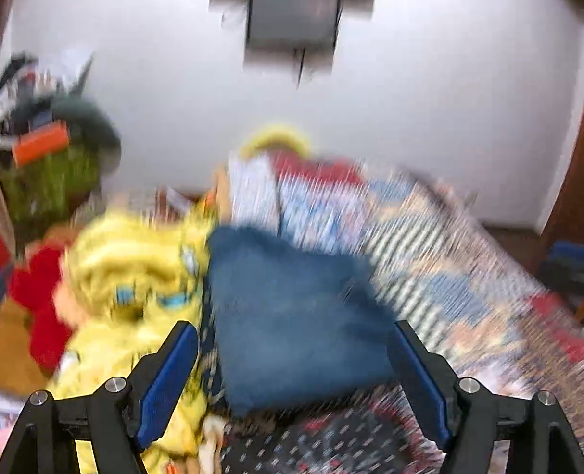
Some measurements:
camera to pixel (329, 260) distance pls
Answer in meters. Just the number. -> 0.412
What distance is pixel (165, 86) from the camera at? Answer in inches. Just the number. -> 45.5
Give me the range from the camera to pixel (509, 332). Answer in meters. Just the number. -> 0.372
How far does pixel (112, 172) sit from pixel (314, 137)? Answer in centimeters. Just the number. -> 107.8
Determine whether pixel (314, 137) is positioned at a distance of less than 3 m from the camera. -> Yes
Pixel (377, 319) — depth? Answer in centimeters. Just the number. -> 32.5
